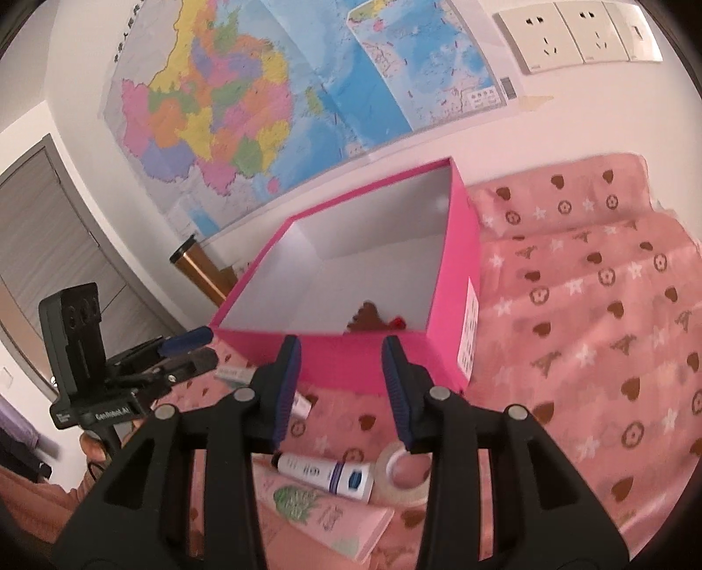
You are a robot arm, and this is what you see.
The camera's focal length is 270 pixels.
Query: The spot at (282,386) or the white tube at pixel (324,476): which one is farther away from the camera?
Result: The white tube at pixel (324,476).
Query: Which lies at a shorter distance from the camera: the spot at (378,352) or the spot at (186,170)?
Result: The spot at (378,352).
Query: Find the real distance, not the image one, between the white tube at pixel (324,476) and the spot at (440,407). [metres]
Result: 0.176 meters.
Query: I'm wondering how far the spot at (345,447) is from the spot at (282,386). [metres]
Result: 0.177 meters.
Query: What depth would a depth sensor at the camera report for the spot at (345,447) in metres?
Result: 0.210 meters.
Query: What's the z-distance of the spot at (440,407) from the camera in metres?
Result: 0.069 meters.
